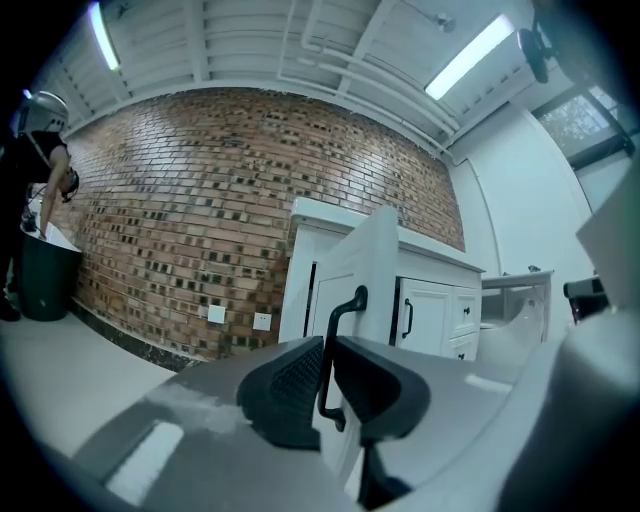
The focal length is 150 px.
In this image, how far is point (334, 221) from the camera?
0.35m

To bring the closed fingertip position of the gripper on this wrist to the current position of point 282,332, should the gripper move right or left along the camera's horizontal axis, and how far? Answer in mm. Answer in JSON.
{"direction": "left", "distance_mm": 101}

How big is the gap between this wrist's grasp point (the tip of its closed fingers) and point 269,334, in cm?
74.2

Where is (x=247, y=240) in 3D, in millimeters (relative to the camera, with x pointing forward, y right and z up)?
(766, -405, 95)

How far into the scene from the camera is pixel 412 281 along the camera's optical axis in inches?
17.22

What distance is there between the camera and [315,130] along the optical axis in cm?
103.8

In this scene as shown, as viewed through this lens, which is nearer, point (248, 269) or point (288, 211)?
point (248, 269)

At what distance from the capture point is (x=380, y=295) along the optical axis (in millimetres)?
110

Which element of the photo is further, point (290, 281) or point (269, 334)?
point (269, 334)

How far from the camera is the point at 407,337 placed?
15.94 inches

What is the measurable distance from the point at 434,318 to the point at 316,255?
0.48 m

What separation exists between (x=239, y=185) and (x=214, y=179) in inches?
7.16

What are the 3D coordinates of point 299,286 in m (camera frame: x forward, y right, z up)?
(0.351, -0.054, -0.068)

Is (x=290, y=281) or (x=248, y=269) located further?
(x=248, y=269)

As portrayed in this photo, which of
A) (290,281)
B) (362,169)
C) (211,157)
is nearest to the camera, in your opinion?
(290,281)

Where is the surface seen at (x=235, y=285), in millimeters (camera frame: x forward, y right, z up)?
(709, -447, -142)

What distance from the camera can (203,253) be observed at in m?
0.69

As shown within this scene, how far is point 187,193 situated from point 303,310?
101.9 centimetres

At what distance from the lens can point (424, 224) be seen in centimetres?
115.1

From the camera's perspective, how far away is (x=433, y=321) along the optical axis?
1.466ft

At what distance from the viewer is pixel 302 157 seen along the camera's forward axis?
95.3 cm

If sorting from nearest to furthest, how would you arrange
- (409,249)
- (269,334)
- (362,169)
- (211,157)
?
(409,249), (269,334), (211,157), (362,169)

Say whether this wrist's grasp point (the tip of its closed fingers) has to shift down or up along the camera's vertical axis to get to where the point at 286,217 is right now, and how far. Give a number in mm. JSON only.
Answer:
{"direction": "up", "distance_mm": 289}

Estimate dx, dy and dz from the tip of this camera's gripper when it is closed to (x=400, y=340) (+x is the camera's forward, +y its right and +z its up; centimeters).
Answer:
(28.6, 23.0, -19.8)

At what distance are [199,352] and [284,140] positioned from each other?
147.1 centimetres

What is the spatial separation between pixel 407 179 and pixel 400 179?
0.10 metres

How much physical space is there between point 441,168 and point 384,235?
2.33 meters
